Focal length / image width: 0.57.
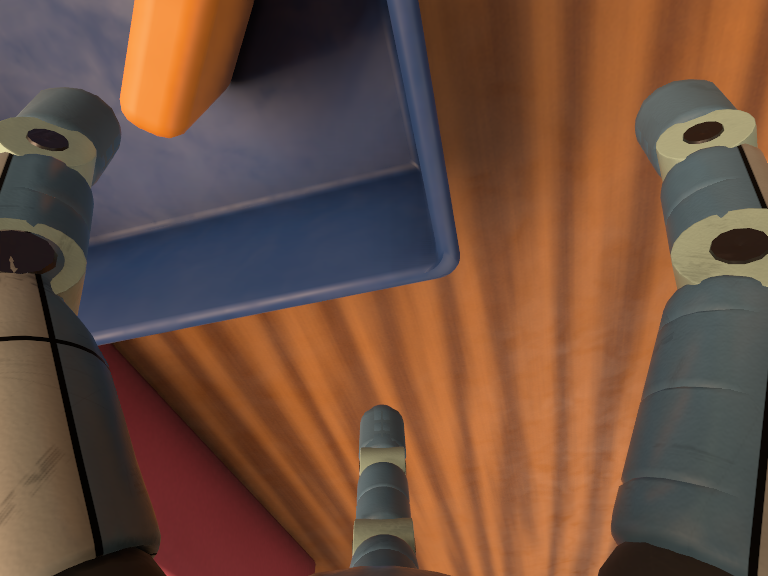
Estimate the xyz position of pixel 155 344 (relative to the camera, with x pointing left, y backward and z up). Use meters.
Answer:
(0.209, -0.407, -0.052)

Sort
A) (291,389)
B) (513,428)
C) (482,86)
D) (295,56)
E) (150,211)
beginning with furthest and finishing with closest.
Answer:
(513,428) > (291,389) > (150,211) > (482,86) > (295,56)

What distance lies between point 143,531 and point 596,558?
87.5cm

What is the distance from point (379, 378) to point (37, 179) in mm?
383

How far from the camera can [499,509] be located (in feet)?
2.02

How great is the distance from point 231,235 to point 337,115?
0.10 meters

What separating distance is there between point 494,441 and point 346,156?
37.6cm

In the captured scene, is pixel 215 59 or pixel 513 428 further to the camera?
pixel 513 428

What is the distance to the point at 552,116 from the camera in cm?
28.4

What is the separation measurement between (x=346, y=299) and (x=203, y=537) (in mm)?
308

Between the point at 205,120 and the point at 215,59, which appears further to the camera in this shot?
the point at 205,120

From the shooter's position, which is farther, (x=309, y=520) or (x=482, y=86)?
(x=309, y=520)

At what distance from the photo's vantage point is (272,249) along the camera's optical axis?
0.844 feet

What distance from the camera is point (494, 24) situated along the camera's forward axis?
252mm

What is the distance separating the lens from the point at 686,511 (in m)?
0.05

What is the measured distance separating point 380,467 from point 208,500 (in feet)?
1.37

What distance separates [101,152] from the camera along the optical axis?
0.10 meters

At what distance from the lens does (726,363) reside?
55 millimetres

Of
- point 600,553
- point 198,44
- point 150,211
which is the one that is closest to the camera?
point 198,44

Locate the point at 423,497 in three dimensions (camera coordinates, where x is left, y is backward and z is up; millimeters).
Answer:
(-52, -592, -278)

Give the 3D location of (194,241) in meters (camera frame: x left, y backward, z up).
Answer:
(0.123, -0.290, 0.030)

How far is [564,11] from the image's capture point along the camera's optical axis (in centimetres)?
24.8

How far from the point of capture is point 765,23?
9.97 inches
